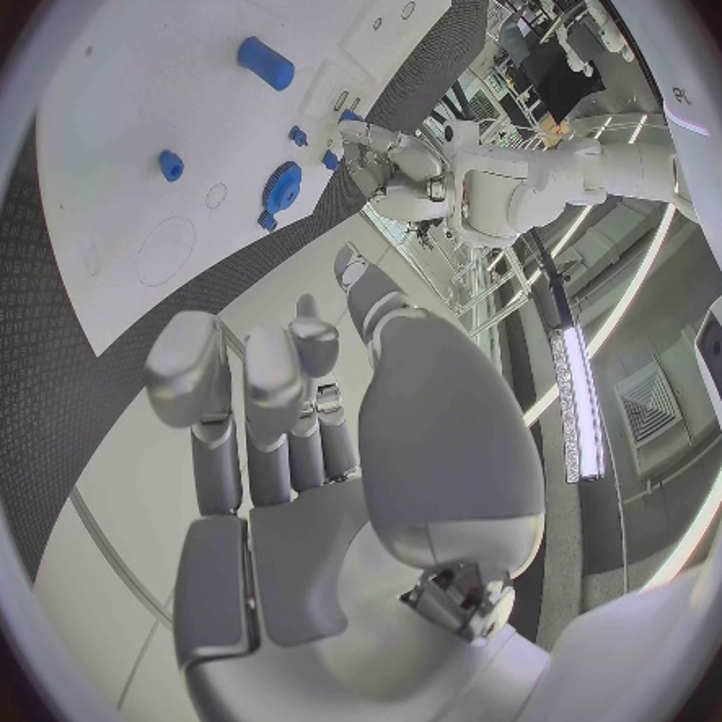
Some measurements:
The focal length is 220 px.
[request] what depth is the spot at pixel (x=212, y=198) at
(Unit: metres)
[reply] Around 0.156 metres
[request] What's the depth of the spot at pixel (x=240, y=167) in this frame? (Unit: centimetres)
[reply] Around 16.0 centimetres
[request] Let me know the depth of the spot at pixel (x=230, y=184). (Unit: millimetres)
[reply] Around 165 millimetres
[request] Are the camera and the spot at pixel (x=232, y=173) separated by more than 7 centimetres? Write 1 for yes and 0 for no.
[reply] 1
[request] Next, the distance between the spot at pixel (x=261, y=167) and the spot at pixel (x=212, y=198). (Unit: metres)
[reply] Around 0.063 metres
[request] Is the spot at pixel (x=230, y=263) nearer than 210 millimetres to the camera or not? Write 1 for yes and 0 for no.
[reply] 0
